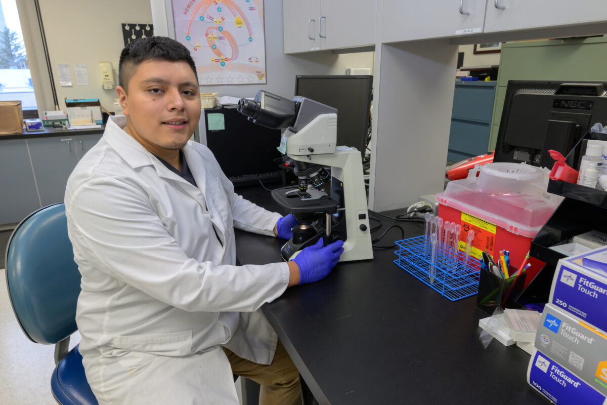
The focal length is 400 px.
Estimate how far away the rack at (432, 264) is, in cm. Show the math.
Opposite edges: (396, 244), (478, 287)
Physical span ~ 26.1 cm
Span in the image = sqrt((478 - 396)**2 + (287 - 244)**2) = 93 px
Depth = focal length * physical span / span in the image = 400 * 26.1 / 93 = 112.3 cm
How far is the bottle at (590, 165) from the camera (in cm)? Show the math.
Opposite edges: (597, 143), (586, 186)
Physical span ~ 9.2 cm
Span in the image = sqrt((597 - 586)**2 + (186 - 143)**2) = 44 px
Depth = focal length * physical span / span in the image = 400 * 9.2 / 44 = 83.6 cm
